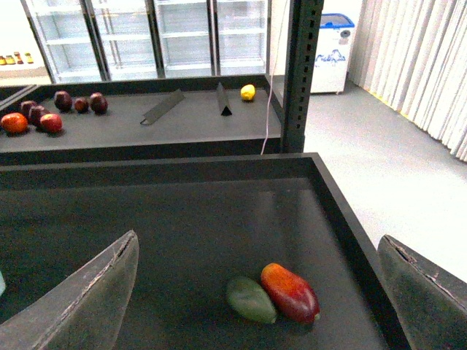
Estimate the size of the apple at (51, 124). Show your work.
Physical span ≈ 7.7 cm
Endpoints: (51, 113), (51, 133)
Span in pixels = 133 - 113 = 20 px
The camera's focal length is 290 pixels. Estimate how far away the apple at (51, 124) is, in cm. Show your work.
Distance from the camera = focal length * physical span / span in pixels = 290 * 7.7 / 20 = 111.7 cm
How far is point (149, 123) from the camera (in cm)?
119.3
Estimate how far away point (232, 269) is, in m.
0.578
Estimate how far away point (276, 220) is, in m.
0.712
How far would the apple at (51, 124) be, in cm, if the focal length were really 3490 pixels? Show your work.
Distance from the camera = focal length * physical span / span in pixels = 3490 * 7.7 / 20 = 1343.7 cm
